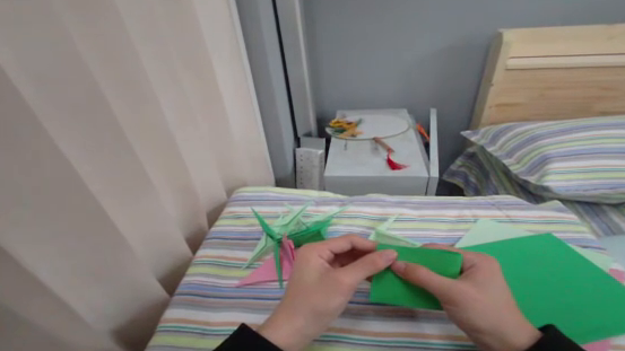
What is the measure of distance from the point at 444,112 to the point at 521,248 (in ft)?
3.102

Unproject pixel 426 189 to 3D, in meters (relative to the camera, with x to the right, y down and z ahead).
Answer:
(0.257, 0.040, 0.813)

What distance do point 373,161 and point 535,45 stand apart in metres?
0.625

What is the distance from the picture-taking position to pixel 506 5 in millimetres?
1105

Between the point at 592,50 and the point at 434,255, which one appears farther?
the point at 592,50

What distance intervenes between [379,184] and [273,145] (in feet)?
0.936

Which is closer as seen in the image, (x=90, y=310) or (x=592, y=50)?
(x=90, y=310)

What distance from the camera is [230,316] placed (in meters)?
0.382

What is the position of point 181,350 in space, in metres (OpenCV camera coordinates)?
(-0.126, 0.223, 0.346)

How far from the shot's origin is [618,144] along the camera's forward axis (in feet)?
2.601

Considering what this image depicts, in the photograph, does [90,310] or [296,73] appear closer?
[90,310]

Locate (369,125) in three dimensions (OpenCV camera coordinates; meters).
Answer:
(0.167, -0.198, 1.057)

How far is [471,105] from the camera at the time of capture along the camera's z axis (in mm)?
1218

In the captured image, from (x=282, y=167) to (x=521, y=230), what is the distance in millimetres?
602

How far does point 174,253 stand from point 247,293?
0.108 m

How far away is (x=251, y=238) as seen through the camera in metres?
0.486

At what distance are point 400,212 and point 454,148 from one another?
929 millimetres

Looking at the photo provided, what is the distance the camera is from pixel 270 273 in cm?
42.7

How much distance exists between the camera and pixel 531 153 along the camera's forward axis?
0.806m

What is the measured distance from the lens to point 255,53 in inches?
27.96

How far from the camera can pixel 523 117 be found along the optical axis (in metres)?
1.066
